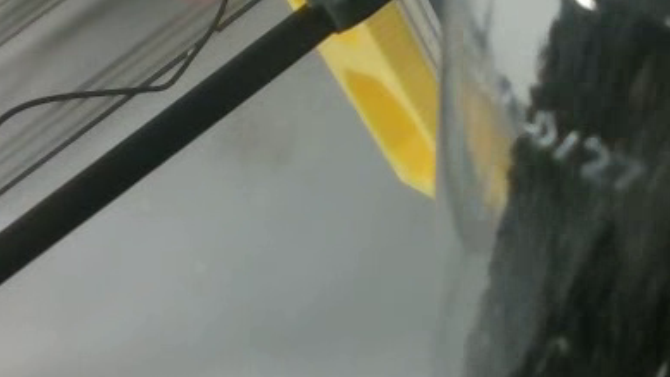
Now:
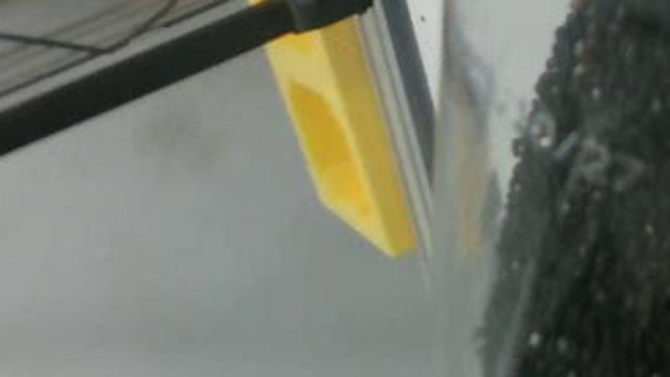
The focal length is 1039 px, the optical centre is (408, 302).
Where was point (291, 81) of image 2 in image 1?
[347, 72]
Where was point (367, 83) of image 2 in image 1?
[419, 58]
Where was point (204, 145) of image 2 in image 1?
[277, 142]
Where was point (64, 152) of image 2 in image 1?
[148, 177]
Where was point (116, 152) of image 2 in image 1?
[196, 167]
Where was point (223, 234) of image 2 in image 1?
[313, 227]
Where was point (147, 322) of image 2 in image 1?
[259, 328]
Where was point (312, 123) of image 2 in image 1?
[374, 106]
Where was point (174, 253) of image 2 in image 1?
[271, 255]
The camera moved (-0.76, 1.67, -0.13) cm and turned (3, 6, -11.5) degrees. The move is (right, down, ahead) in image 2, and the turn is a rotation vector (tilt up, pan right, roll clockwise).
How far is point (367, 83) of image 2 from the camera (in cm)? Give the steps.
In image 1: (419, 58)
Lens distortion: small
Without the rotation = (419, 58) rotated by (-3, -6, 11.5) degrees = (354, 110)
Disparity in y = 110 - 83 = 27 px
Pixels from centre = 110 - 302 = -192 px
Depth = (focal length * move down - pixels from centre * move ahead) / disparity = (1039 * 1.67 - (-192) * (-0.13)) / 27 = (1735.13 - 24.96) / 27 = 1710.17 / 27 = 63.3 cm
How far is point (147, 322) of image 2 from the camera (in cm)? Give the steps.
In image 1: (259, 328)
Lens distortion: small
Without the rotation = (259, 328) rotated by (-3, -6, 11.5) degrees = (138, 341)
Disparity in y = 341 - 322 = 19 px
Pixels from centre = 341 - 302 = 39 px
Depth = (focal length * move down - pixels from centre * move ahead) / disparity = (1039 * 1.67 - 39 * (-0.13)) / 19 = (1735.13 - (-5.07)) / 19 = 1740.2 / 19 = 91.6 cm
